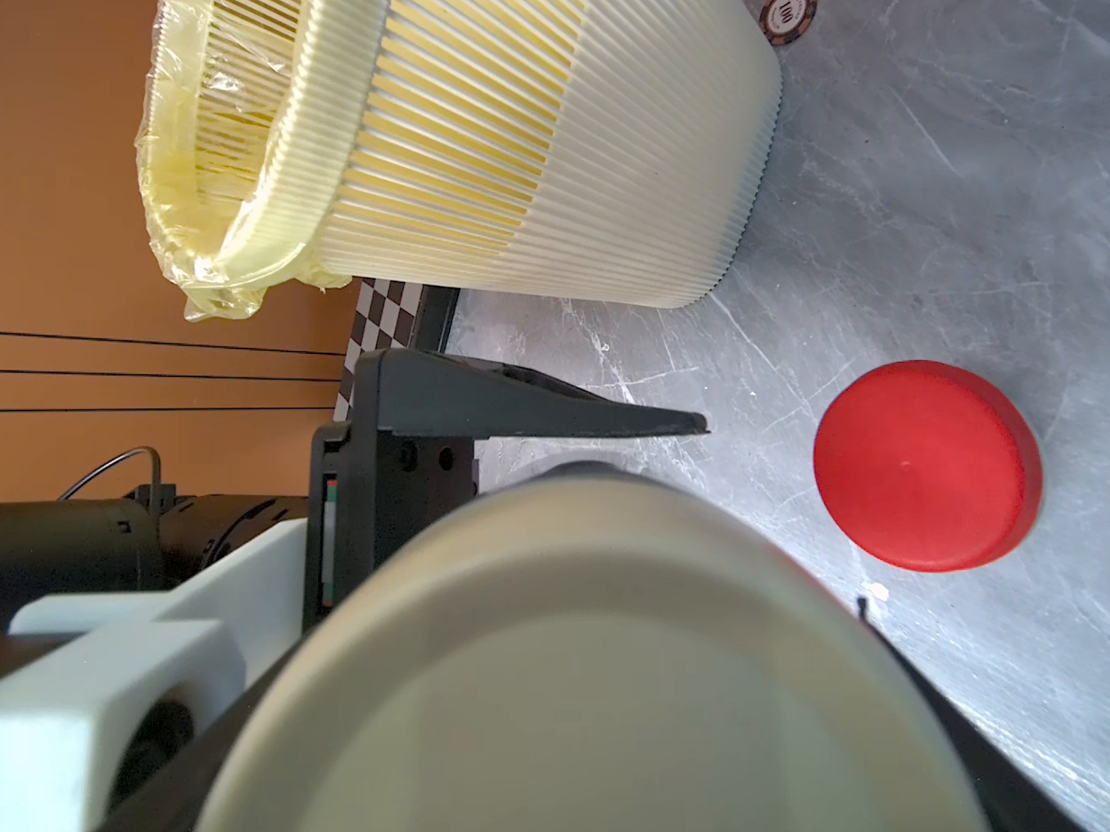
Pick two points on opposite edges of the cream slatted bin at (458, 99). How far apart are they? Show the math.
True span ≈ 37.9 cm
Opposite edges: (146, 91), (780, 91)
Span in the image = 780 - 146 = 634 px
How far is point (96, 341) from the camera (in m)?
0.59
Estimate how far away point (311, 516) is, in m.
0.15
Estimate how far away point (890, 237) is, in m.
0.33
